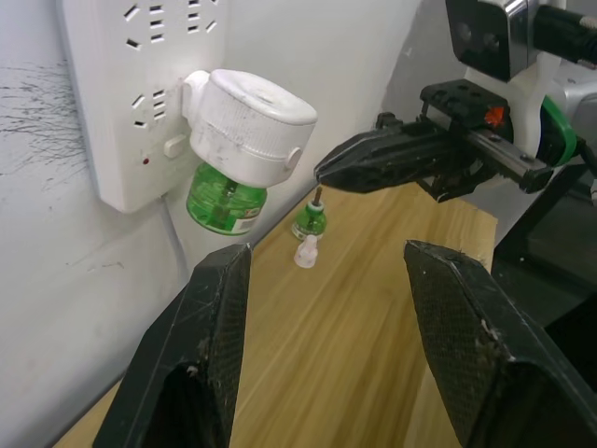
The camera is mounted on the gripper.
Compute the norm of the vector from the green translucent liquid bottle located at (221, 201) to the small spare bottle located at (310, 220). About 275 millimetres apart.
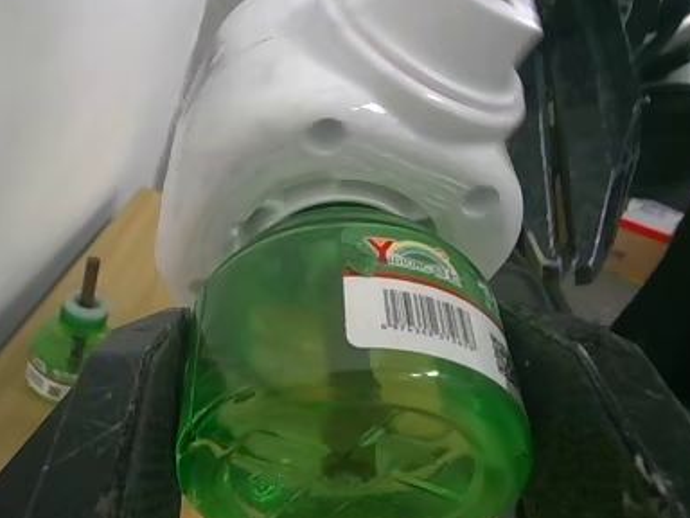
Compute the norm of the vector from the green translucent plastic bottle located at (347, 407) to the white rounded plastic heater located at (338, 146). About 37 millimetres apart.
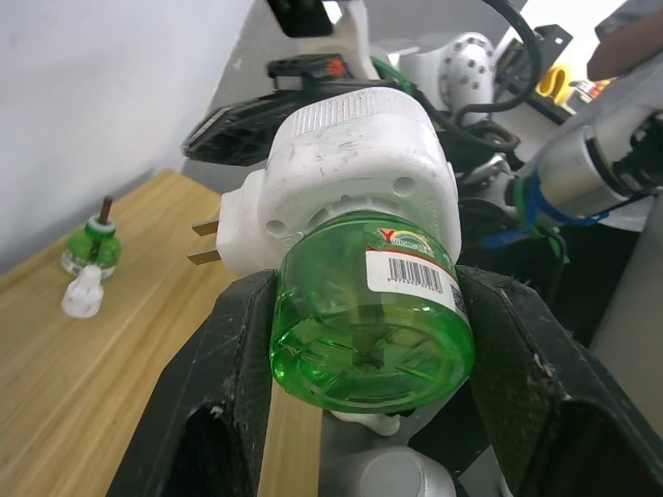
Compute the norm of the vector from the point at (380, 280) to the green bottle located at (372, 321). About 8 millimetres apart.
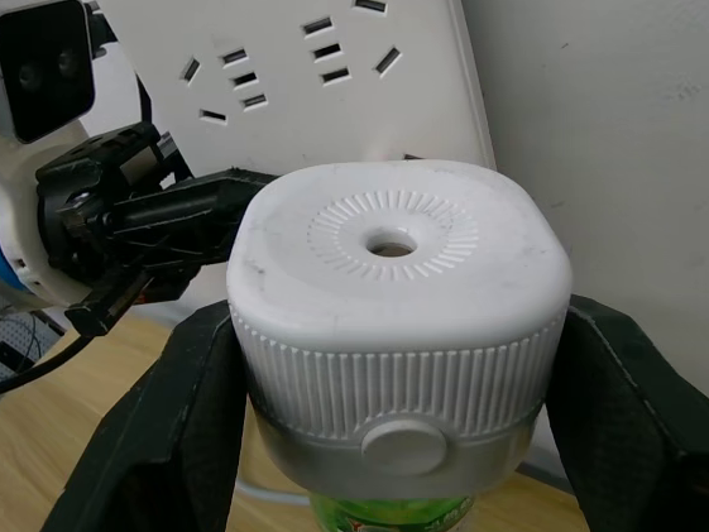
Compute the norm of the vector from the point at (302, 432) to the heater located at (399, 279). About 29 millimetres apart.
